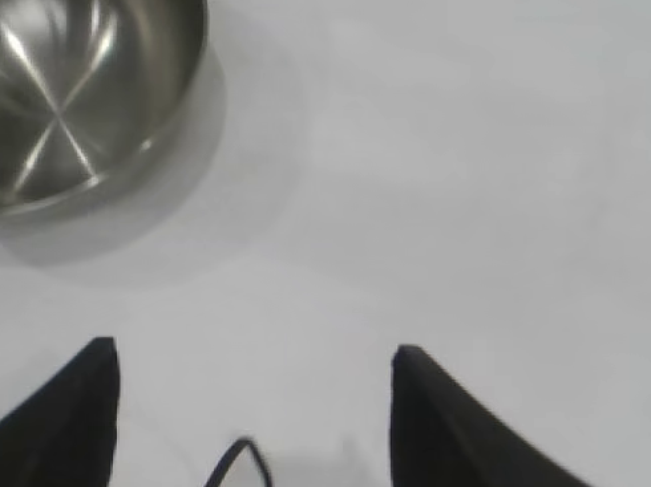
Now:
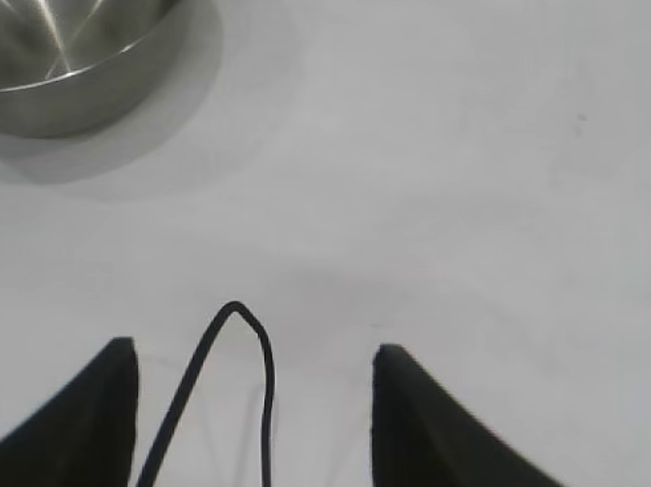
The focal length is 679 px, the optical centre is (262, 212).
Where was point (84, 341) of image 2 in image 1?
hidden
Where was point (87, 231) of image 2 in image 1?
[86, 328]
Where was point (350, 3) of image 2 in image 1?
[358, 63]
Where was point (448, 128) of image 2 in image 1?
[453, 217]
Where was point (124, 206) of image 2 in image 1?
[123, 300]
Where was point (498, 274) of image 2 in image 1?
[494, 388]
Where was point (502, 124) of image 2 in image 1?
[510, 214]
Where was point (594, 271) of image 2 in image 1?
[591, 388]
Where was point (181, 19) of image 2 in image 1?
[178, 122]
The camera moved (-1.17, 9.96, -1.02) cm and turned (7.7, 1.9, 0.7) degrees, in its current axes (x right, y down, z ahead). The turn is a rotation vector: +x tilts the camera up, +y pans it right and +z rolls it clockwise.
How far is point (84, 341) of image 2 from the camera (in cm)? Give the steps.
Same point in image 1: hidden, so can't triangulate
Depth by eye ≈ 32.3 cm
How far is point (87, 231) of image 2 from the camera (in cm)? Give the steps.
Same point in image 1: (86, 328)
Lens distortion: small
Corrected for the turn = (86, 328) rotated by (-7.7, -1.9, -0.7) degrees = (57, 429)
Parallax in y = 429 - 231 = 198 px
Pixels from centre = 429 - 212 = 217 px
Depth = (focal length × move down - pixels from centre × move ahead) / parallax = (679 × 9.96 - 217 × (-1.02)) / 198 = (6762.84 - (-221.34)) / 198 = 6984.18 / 198 = 35.3 cm
